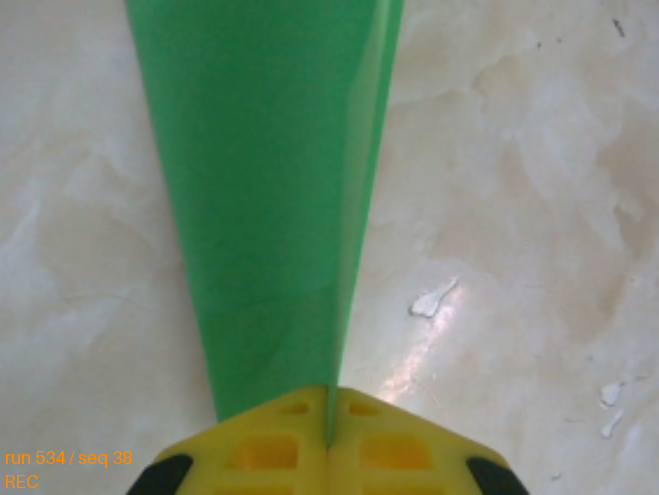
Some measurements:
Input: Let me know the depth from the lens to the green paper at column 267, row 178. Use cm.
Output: Approximately 11.4 cm
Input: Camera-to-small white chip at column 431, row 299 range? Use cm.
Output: Approximately 12.7 cm
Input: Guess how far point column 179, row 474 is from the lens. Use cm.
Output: Approximately 5.9 cm
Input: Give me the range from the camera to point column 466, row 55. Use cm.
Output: Approximately 13.2 cm
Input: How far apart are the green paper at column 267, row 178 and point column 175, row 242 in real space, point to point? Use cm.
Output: Approximately 2.8 cm
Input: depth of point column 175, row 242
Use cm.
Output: Approximately 10.9 cm
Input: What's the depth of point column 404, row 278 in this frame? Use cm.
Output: Approximately 12.5 cm
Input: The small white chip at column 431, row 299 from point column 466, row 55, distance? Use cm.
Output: Approximately 7.3 cm
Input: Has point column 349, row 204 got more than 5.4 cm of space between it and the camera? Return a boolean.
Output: True
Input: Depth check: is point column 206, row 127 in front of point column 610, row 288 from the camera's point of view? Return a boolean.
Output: True
